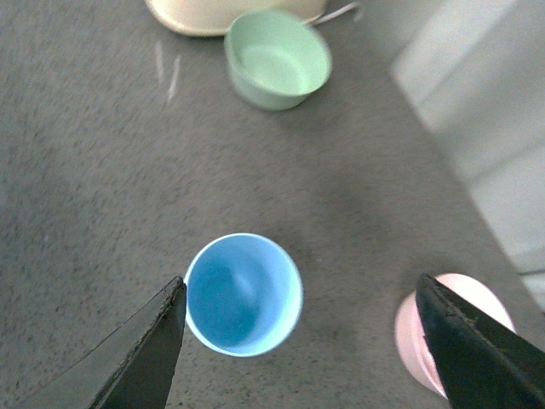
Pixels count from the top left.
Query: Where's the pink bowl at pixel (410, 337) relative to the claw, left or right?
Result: Pretty sure it's right.
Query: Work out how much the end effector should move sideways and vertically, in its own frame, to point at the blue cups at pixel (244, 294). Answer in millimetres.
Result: It's 33 millimetres left and 149 millimetres down in the gripper's frame.
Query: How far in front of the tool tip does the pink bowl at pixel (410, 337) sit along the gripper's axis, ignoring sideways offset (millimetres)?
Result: 138 millimetres along the approach axis.
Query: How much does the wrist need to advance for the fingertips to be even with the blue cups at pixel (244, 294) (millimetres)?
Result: Around 149 millimetres forward.
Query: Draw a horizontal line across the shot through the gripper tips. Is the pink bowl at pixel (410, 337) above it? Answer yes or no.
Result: No.
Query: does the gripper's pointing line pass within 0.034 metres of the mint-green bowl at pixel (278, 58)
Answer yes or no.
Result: yes
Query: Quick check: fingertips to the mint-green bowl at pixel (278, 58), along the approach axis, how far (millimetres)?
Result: 386 millimetres or so.
